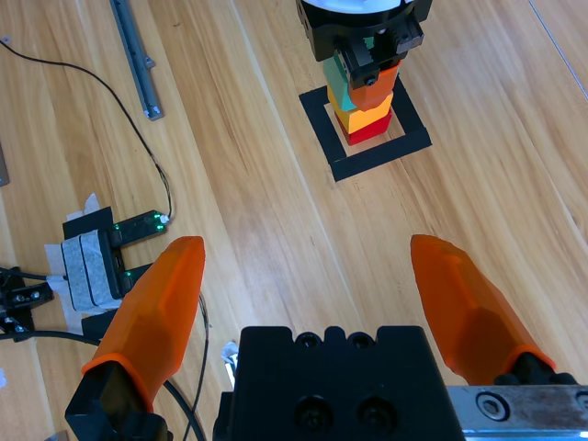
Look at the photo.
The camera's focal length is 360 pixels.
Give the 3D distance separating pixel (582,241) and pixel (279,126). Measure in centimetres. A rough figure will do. ~31cm
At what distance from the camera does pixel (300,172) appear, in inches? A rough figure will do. 14in, roughly.
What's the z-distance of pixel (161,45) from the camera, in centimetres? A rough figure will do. About 40cm from the camera.
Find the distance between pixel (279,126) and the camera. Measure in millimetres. About 374mm.
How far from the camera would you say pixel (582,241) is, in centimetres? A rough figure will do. 33cm from the camera.
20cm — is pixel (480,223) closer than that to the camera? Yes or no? no
